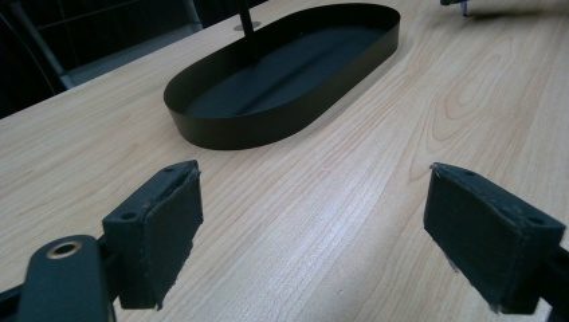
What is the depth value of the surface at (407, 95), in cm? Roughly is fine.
26 cm.

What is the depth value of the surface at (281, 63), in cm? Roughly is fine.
35 cm.

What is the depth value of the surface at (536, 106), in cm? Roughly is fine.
22 cm.

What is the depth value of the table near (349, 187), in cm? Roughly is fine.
19 cm.

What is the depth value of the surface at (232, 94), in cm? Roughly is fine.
31 cm.

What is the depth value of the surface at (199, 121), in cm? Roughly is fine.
23 cm.

